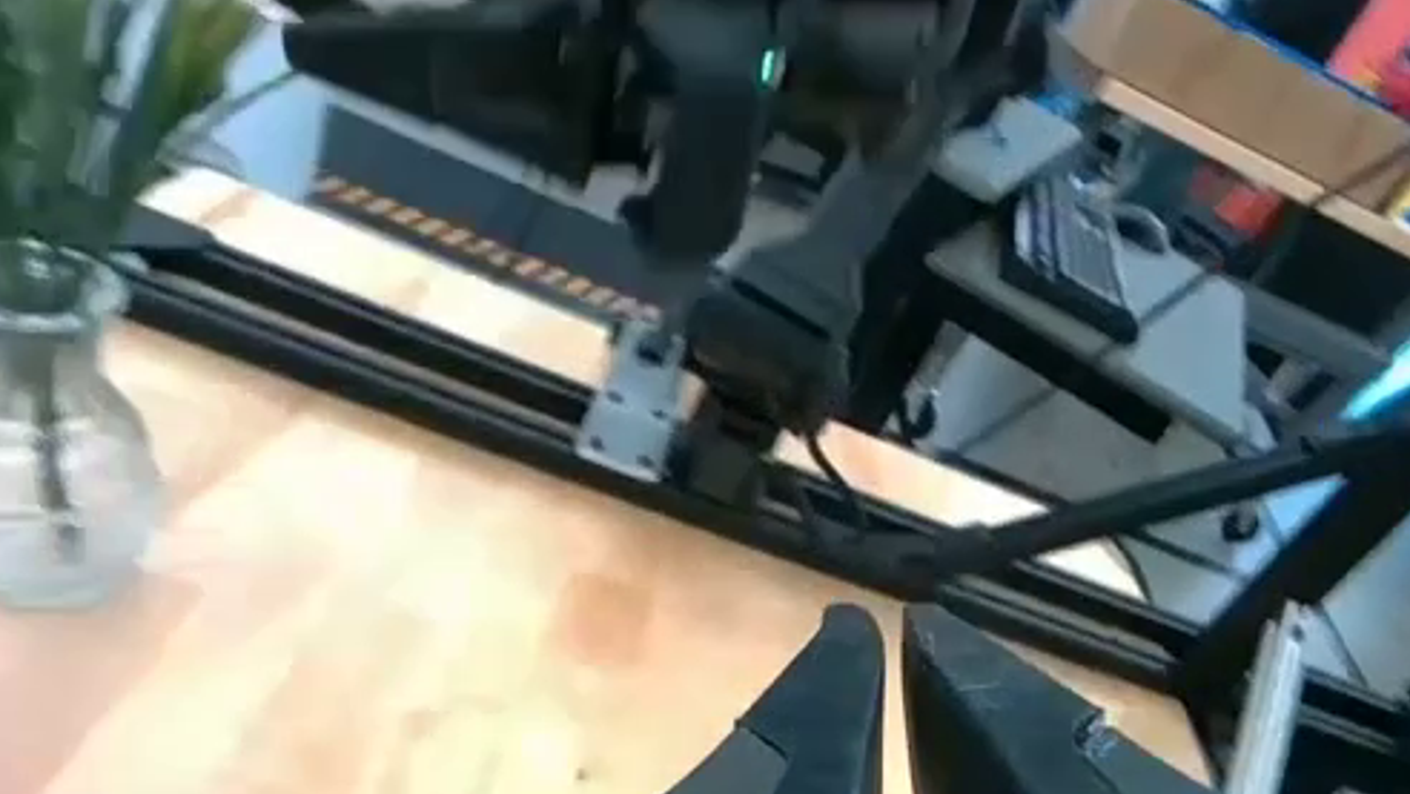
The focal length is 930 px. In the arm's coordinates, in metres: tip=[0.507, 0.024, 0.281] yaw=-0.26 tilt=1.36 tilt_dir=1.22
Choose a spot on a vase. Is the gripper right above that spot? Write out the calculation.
Vase: at (35, 477)
Spot straight below the gripper: below the image
Gap right in the image ≈ -0.224 m
Gap up in the image ≈ 0.196 m
Image right, in the arm's axes = (cos(yaw), sin(yaw)) = (cos(-0.26), sin(-0.26)) = (0.966, -0.257)
Image up, in the arm's axes = (-sin(yaw), cos(yaw)) = (0.257, 0.966)
Move = gap right × image right + gap up × image up = -0.224 × (0.966, -0.257) + 0.196 × (0.257, 0.966) = (-0.166, 0.247) m
New position = tip + move = (0.507, 0.024) + (-0.166, 0.247) = (0.341, 0.271) m
Length of the move = √((-0.166)² + 0.247²) = 0.298 m
Lined up (within 0.02 m)? 0.298 ≥ 0.02, so no
